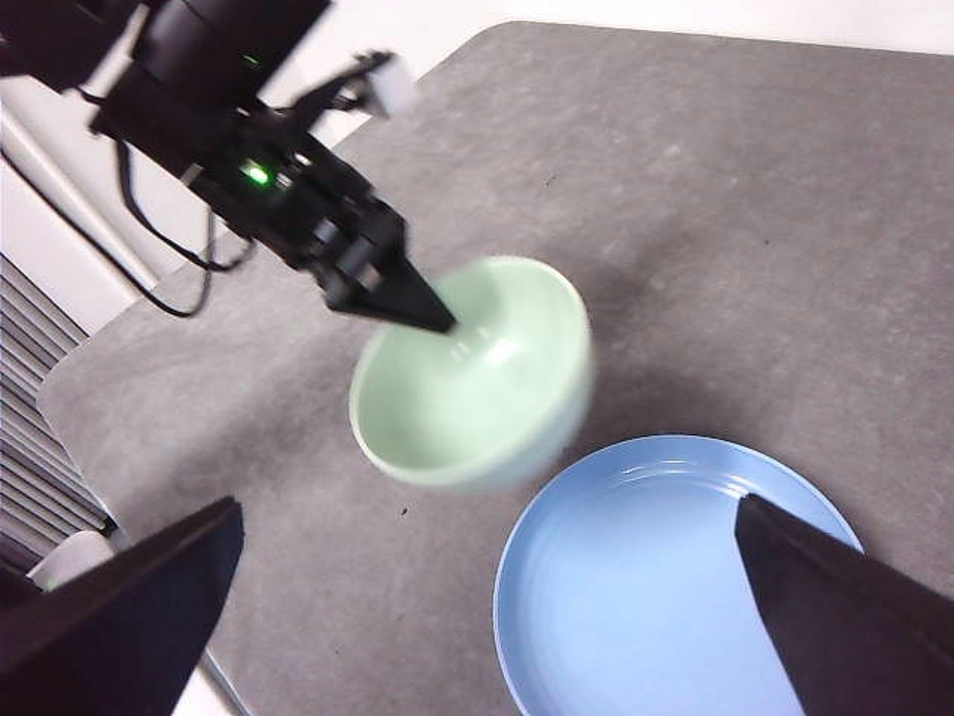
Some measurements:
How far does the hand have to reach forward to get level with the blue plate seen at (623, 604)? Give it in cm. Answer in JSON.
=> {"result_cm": 20.3}
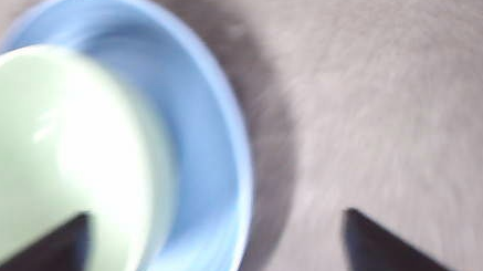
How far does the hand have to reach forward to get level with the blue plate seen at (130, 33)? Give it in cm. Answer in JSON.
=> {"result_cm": 16.7}
